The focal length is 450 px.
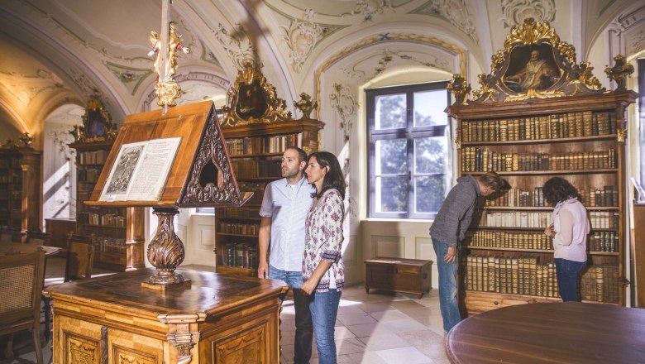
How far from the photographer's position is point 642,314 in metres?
1.94

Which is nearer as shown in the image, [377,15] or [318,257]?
[318,257]

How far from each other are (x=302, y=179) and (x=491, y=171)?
2.34 meters

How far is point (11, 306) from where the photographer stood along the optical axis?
10.7 ft

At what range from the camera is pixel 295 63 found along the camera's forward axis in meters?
6.37

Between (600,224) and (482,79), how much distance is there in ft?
6.38

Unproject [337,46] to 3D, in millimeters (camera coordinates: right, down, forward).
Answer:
(212, -1877, 6238)

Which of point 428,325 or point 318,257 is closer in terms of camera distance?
point 318,257

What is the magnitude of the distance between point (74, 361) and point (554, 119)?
4754 mm

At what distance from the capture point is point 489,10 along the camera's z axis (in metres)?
4.89

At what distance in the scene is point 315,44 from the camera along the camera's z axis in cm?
624

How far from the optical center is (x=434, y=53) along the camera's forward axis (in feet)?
19.7

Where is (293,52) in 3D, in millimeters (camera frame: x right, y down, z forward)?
(-399, -1809, 6281)

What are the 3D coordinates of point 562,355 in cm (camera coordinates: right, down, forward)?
(77, 56, 144)

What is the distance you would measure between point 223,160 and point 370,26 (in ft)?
14.9

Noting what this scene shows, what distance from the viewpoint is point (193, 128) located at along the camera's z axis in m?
1.87

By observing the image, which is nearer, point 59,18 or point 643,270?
point 643,270

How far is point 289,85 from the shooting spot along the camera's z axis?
641 centimetres

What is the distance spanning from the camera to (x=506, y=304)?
4863mm

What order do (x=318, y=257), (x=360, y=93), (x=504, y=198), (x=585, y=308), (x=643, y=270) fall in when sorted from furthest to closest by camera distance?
(x=360, y=93) > (x=504, y=198) > (x=643, y=270) > (x=318, y=257) > (x=585, y=308)

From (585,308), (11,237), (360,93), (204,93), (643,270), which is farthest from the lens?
(204,93)

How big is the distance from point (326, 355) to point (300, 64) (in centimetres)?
473

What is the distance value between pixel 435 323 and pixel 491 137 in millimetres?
2137
